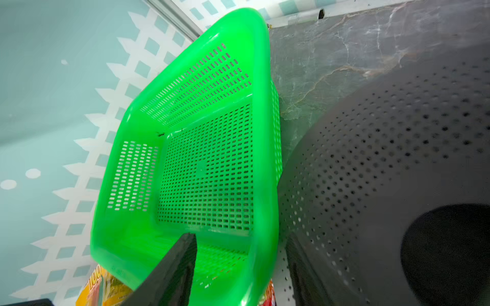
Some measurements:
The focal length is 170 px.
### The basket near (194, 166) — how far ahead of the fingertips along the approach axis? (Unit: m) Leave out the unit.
0.211

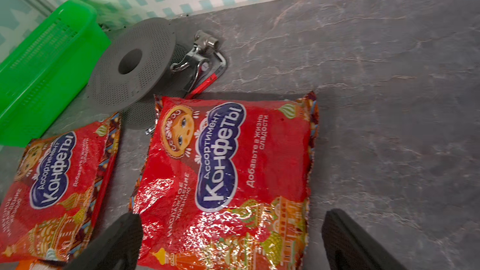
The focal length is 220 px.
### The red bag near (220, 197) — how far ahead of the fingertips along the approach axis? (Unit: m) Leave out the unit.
0.100

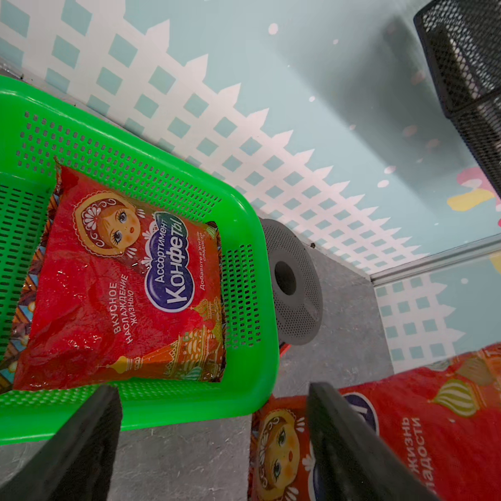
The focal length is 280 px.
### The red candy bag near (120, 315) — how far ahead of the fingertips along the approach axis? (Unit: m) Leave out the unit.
0.163

